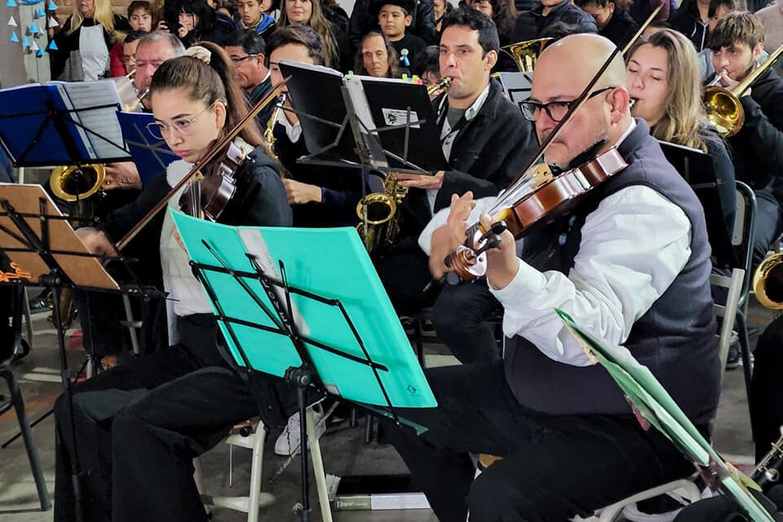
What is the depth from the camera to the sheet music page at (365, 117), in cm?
273.0
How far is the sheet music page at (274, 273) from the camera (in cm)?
164.1
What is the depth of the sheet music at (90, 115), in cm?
291.4
